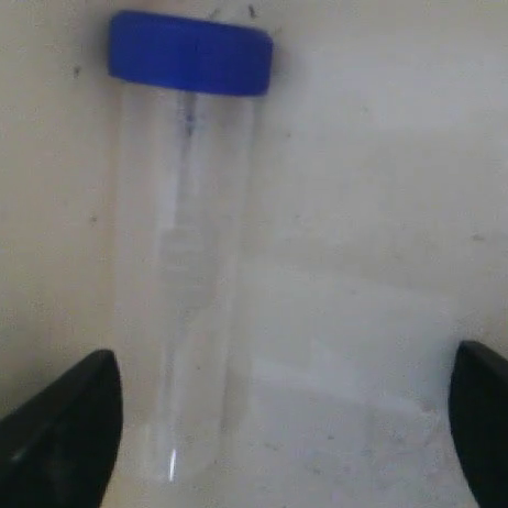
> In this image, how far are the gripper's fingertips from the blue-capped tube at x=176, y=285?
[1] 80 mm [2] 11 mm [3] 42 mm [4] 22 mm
3
